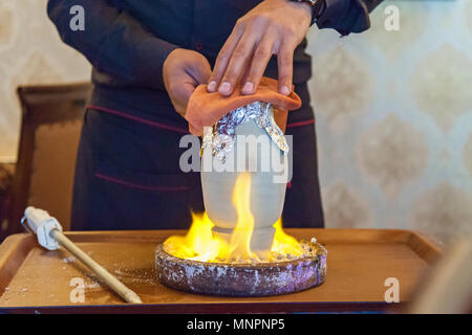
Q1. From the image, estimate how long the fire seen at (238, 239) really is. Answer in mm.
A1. 214 millimeters

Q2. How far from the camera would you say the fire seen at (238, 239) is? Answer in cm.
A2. 151.4 centimeters

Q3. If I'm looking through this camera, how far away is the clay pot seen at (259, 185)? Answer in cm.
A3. 148.5 centimeters

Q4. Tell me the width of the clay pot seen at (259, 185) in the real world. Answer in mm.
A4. 132 millimeters

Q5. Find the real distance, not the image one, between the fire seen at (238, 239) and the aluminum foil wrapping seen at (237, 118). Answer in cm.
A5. 19.3 centimeters

